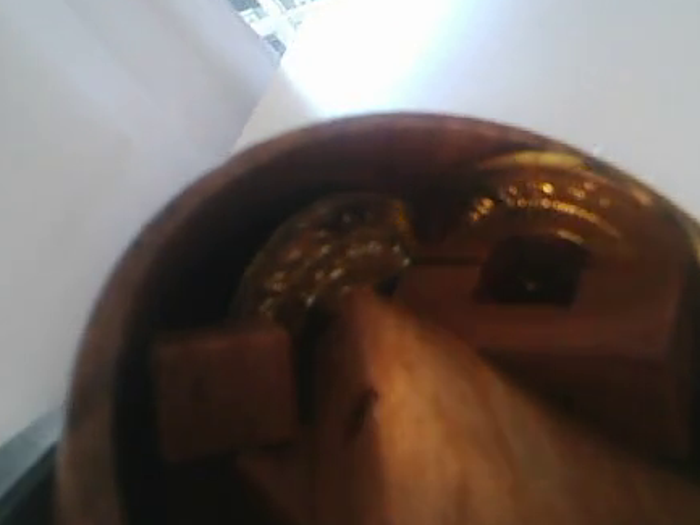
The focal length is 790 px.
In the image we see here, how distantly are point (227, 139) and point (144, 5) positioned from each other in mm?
131

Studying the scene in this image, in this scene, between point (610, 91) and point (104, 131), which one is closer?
point (610, 91)

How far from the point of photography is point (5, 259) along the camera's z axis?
0.549 metres

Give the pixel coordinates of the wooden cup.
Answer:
[130, 393]

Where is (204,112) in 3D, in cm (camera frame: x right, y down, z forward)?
(-12.6, -13.0, 68.6)

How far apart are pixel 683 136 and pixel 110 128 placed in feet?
1.371

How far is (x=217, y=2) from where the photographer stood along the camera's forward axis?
70.3 centimetres

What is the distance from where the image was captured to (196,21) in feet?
2.241

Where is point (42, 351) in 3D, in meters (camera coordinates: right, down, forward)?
(-0.213, 0.061, 0.568)

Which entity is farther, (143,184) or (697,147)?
(143,184)

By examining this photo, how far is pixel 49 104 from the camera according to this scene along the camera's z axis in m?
0.577

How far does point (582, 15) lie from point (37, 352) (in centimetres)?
43.2

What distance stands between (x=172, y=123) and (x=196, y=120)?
0.026 m

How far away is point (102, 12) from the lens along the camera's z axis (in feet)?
2.012

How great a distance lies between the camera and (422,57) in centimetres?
58.3

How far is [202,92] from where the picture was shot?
68.5 cm

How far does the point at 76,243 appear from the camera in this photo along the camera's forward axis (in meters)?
0.590

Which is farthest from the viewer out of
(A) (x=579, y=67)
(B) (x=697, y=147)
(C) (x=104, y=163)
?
(C) (x=104, y=163)
